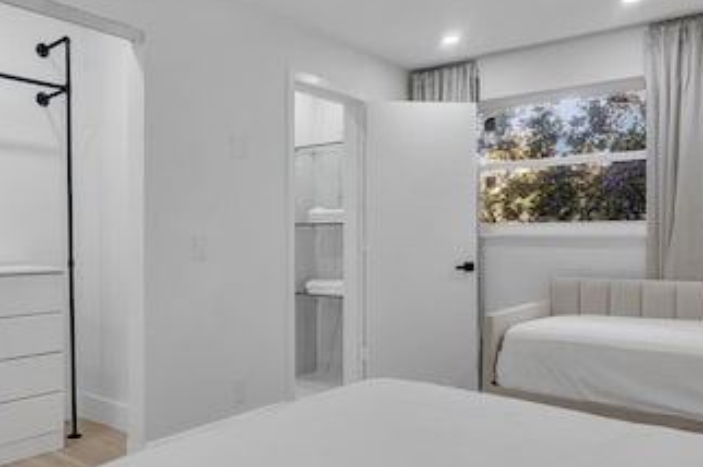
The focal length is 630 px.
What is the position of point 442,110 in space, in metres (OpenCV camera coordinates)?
(0.58, -0.84, 4.56)

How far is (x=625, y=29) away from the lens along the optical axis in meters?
4.34

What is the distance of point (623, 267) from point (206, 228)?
8.91ft

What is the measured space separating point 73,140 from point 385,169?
208cm

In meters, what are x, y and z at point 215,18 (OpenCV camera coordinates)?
(-0.72, -1.11, 3.21)

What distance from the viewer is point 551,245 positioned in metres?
4.57

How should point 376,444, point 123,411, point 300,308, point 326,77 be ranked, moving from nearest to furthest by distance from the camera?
point 376,444 < point 123,411 < point 326,77 < point 300,308

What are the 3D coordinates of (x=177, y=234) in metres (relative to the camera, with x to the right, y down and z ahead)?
(-0.85, 0.01, 2.96)

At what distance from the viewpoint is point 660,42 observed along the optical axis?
13.8 feet

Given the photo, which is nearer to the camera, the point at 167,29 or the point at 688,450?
the point at 688,450

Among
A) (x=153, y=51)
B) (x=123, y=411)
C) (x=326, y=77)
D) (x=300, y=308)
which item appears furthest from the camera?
(x=300, y=308)

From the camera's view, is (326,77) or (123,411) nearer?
(123,411)

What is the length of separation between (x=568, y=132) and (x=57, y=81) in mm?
3414

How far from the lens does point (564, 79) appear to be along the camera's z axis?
4.52m

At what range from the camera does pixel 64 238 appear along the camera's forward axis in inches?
146

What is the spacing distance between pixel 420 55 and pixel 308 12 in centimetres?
126

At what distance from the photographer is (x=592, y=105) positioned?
462 cm

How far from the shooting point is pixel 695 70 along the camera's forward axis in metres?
4.08

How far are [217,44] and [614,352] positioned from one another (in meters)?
2.48

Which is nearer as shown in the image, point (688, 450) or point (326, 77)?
point (688, 450)

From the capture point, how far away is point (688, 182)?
406cm

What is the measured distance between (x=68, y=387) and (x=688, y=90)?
407 cm

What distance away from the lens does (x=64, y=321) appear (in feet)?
11.2
